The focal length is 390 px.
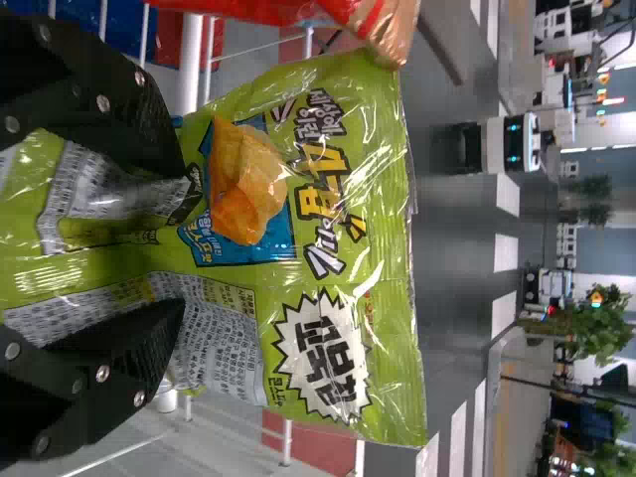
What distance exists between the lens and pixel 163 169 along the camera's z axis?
153 millimetres

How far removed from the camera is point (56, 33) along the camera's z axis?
0.100 m

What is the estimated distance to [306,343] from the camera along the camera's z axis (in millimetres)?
147

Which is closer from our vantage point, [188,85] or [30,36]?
[30,36]

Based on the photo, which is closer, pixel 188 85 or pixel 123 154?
pixel 123 154

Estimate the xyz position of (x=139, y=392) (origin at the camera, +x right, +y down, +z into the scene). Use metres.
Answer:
(-0.060, 0.051, 0.127)

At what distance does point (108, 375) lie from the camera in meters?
0.115

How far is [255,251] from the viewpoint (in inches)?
5.66

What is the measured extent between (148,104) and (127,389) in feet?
0.311

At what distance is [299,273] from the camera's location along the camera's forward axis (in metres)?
0.146

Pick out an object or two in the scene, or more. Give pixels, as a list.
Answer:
- Gkobukchip (328, 248)

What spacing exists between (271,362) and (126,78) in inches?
4.38

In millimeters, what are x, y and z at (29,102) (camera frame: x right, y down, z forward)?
(-72, -33, 95)

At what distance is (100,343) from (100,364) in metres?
0.013

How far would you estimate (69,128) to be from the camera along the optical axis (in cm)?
12.7

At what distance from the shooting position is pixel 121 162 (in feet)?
0.496

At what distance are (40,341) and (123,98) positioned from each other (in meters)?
0.096
